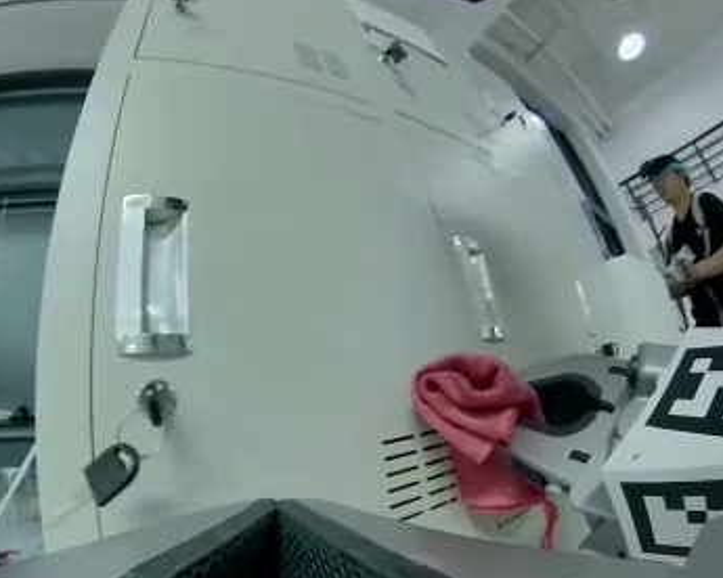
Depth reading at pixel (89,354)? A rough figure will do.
approx. 5 in
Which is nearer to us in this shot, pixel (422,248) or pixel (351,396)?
pixel (351,396)
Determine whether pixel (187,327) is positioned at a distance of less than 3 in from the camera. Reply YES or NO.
NO
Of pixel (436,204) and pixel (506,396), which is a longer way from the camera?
pixel (436,204)
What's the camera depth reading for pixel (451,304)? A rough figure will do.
approx. 11 in
